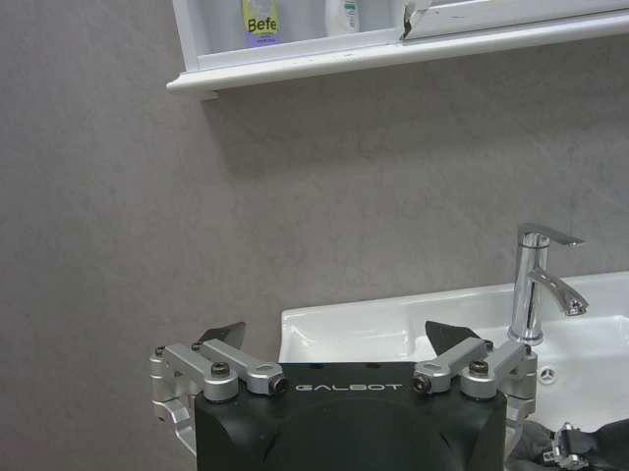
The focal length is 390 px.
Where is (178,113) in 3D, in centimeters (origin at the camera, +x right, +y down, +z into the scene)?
(-21.3, -19.9, 59.9)

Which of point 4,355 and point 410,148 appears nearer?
point 410,148

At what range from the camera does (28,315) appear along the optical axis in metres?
0.70

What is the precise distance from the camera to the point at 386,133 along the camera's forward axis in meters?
0.60

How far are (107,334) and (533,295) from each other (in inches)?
28.80

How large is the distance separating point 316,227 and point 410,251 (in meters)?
0.16

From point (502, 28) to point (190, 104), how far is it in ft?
1.45

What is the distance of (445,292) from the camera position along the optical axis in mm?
666

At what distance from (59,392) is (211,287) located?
389 mm

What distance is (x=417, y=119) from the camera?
59.4 centimetres

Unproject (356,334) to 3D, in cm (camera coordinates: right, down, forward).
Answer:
(6.8, 15.6, 64.7)

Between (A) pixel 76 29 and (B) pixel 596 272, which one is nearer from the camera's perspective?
(A) pixel 76 29

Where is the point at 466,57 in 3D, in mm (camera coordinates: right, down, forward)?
(224, -273, 569)

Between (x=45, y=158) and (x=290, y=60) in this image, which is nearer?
(x=290, y=60)

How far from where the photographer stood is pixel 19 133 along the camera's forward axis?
61.2 centimetres

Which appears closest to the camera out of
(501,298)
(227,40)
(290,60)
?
(290,60)

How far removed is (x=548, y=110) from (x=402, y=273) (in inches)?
13.39

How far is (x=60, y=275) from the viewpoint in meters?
0.68

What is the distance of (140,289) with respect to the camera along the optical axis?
0.68 metres

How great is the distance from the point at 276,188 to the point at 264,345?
291 mm

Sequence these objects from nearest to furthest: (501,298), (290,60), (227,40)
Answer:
1. (290,60)
2. (227,40)
3. (501,298)

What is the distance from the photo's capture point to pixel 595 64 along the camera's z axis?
0.57 meters

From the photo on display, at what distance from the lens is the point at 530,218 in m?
0.64
